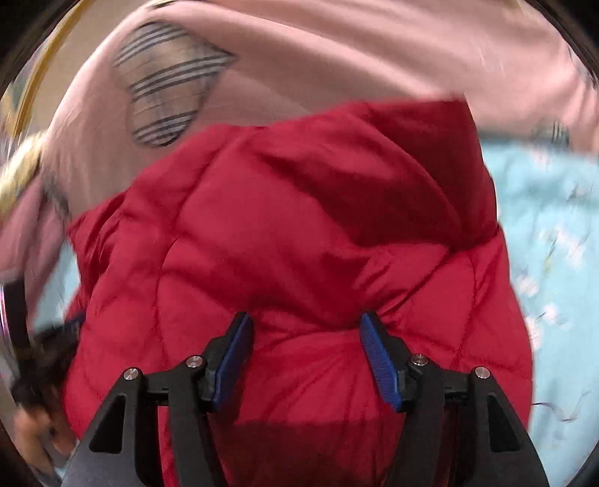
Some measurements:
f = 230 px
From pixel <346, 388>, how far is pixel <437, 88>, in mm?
264 mm

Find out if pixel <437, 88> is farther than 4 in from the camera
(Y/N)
Y

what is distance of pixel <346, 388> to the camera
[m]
0.086 m

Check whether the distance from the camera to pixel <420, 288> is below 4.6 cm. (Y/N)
N

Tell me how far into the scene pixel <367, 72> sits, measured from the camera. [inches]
6.4 in

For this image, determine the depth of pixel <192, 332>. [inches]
4.0 in

